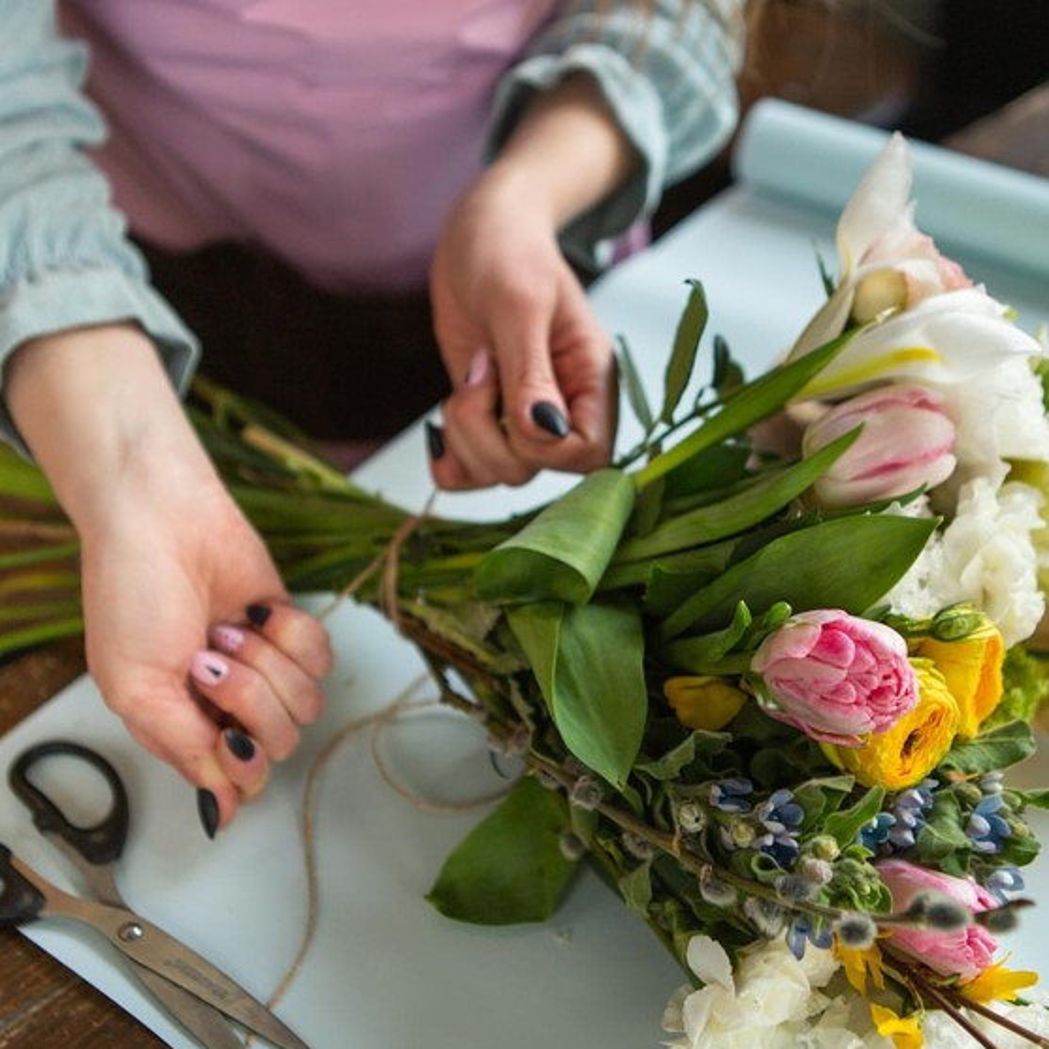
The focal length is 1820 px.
Depth reading at the spot at column 840, row 364? (in inches) Return JSON. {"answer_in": 23.5}
Depth reading at the green leaf near column 812, row 571? (in inches) Return JSON. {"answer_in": 22.1}
Depth reading at the spot at column 865, row 462? (in inches) Return JSON. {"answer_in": 22.9}
Depth reading at the spot at column 782, row 910? (in inches) Return JSON. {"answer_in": 20.9}
Depth reading at the spot at column 351, row 526? (in inches) Return JSON. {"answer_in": 29.0}
how far apart the green leaf near column 812, row 571 and the spot at column 782, row 910
(in inches) Return JSON. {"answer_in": 4.1}
